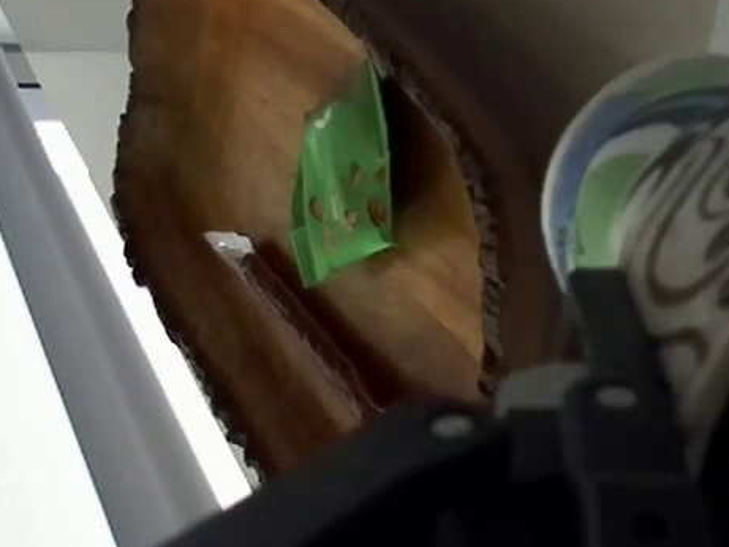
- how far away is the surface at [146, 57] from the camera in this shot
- about 74.4 cm
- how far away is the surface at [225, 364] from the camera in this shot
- about 66.7 cm
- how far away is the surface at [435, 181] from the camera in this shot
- about 49.0 cm
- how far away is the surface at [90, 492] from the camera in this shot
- about 92.5 cm
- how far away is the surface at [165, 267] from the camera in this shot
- about 74.7 cm
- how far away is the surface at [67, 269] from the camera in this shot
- about 118.5 cm
